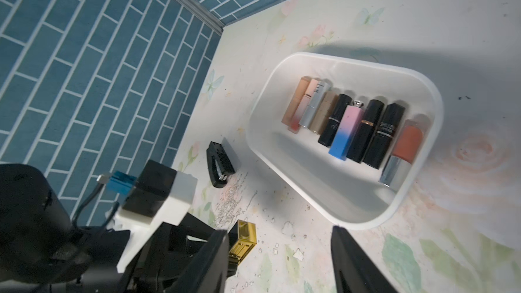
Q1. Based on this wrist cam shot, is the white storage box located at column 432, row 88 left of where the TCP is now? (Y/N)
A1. N

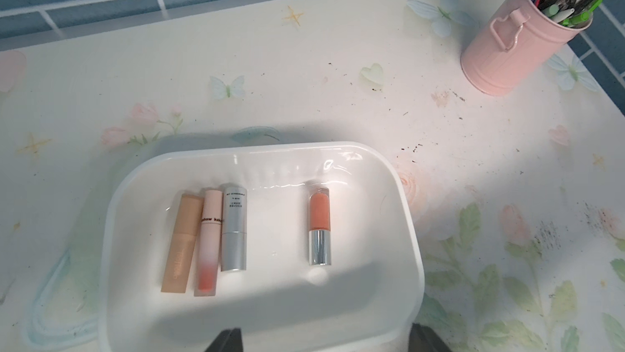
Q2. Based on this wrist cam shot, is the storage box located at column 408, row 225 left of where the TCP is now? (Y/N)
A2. N

